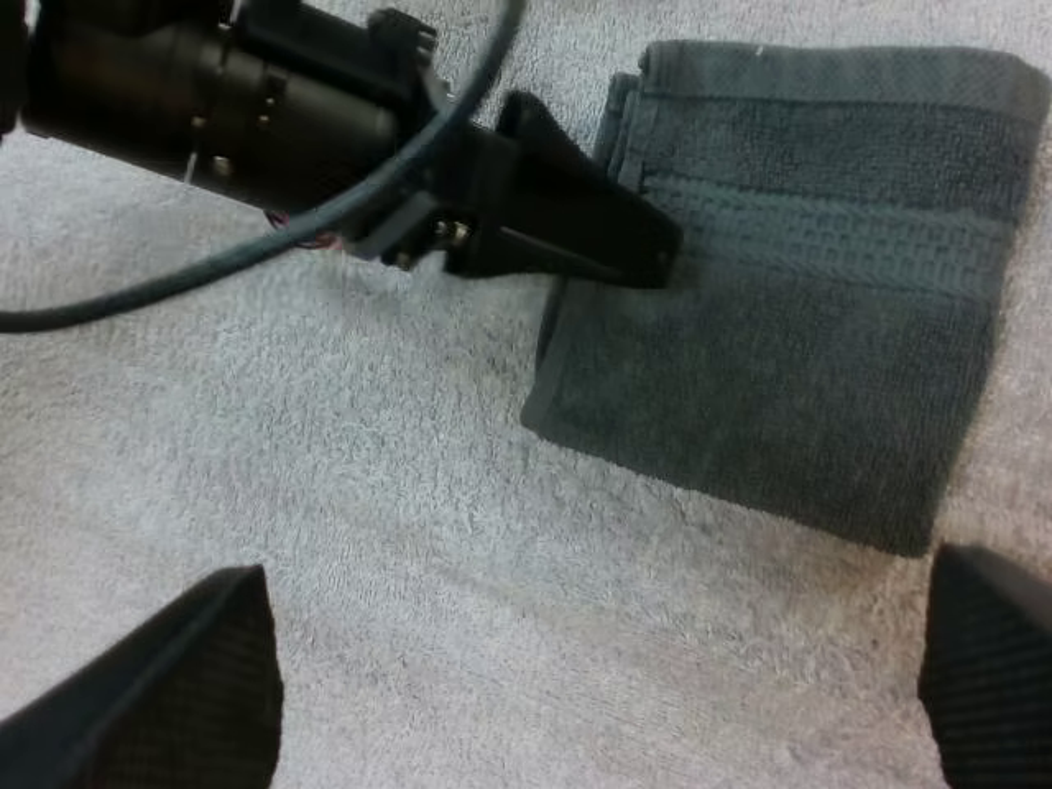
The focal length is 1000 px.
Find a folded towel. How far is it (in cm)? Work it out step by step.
Location: (806, 329)
Opposite edges: (722, 496), (850, 49)
Apparent size = √((850 - 722)² + (496 - 49)²) = 465 px
Real size ≈ 16.7 cm
Depth = focal length · real size / apparent size = 1000 · 16.7 / 465 = 35.9 cm
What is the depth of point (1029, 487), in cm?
31.6
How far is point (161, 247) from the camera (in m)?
0.471
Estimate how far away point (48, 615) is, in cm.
45.5
